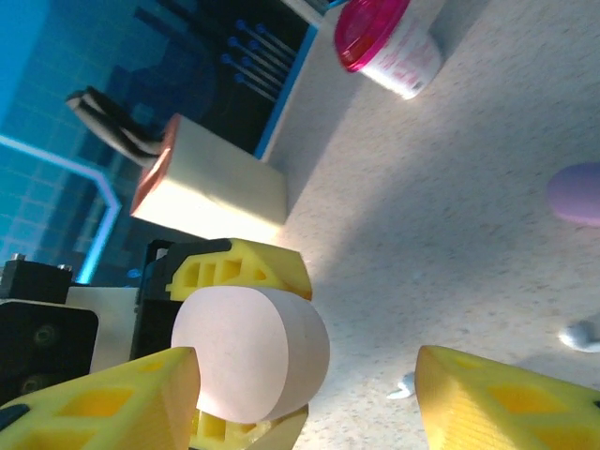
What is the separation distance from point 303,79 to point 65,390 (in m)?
0.728

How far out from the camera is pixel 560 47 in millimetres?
322

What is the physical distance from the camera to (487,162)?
1.120ft

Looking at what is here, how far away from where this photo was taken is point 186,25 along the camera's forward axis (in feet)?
2.234

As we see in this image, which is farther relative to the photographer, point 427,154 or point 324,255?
point 324,255

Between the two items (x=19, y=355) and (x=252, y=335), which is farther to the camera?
(x=19, y=355)

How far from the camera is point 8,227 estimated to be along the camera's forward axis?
0.610 m

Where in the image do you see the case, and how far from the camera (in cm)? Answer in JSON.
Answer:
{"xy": [248, 352], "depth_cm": 10.6}

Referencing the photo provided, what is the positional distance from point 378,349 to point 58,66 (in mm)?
657

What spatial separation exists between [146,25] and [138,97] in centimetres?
12.7

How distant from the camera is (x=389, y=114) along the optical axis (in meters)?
0.475

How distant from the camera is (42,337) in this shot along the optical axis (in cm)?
13.5

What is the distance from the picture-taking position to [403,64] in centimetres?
40.5

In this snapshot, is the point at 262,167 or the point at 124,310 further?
the point at 262,167

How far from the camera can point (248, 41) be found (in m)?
0.744

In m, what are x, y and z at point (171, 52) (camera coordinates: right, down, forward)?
(-0.242, -0.327, 0.677)

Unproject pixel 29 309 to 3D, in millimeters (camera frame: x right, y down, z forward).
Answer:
(-99, 30, 133)

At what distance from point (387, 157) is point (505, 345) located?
0.254 metres
